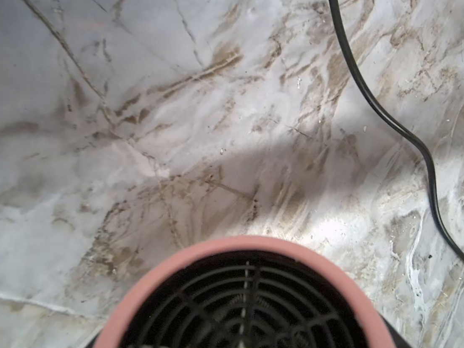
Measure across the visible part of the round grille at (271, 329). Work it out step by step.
Actual size ~ 5.6 cm
Edges: (128, 329), (360, 329)
Size in pixels = 360 - 128 = 232 px
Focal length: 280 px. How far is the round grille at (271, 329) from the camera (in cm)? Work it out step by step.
Distance from the camera = focal length * actual size / size in pixels = 280 * 5.6 / 232 = 6.8 cm
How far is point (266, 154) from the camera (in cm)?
18.1
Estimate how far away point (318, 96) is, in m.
0.186
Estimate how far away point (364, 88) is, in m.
0.178
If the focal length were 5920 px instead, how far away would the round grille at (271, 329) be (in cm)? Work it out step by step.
Distance from the camera = focal length * actual size / size in pixels = 5920 * 5.6 / 232 = 142.9 cm
